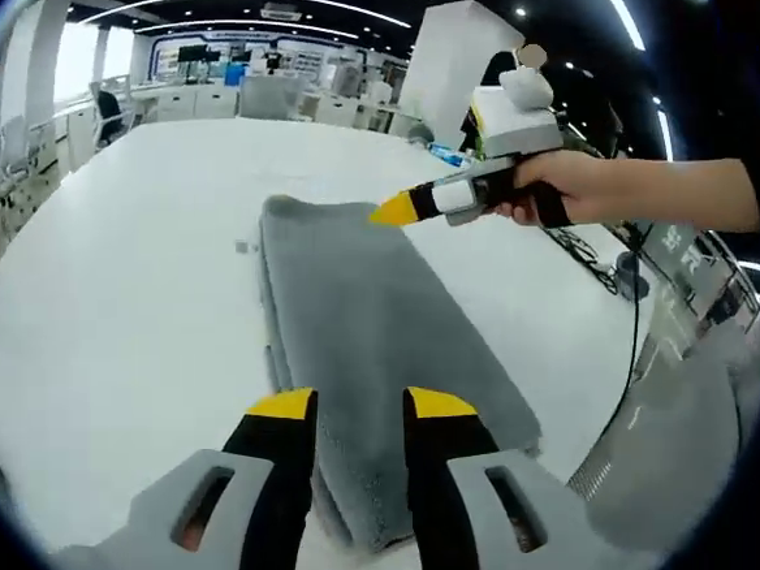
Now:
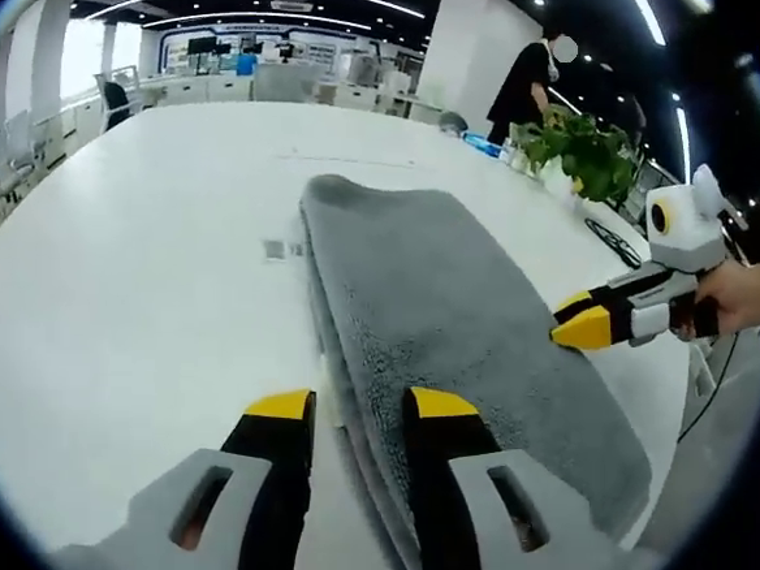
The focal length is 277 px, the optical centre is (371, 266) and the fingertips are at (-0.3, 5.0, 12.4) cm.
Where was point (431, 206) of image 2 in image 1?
[363, 217]
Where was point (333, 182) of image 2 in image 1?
[285, 201]
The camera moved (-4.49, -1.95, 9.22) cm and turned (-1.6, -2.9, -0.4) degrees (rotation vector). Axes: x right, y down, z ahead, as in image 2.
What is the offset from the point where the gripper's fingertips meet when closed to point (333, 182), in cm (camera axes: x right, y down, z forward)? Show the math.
Match in image 1: (285, 201)
Lens distortion: too large to triangulate
Depth by eye ≈ 22.1 cm
Right of the camera ≈ -3.1 cm
Down from the camera ≈ -6.9 cm
From the fingertips = (right, down, depth) − fingertips = (-3.1, -6.9, 22.1) − (-0.3, 5.0, 12.4) = (-2.8, -11.9, 9.7) cm
Would closing now pinch that exact spot? no
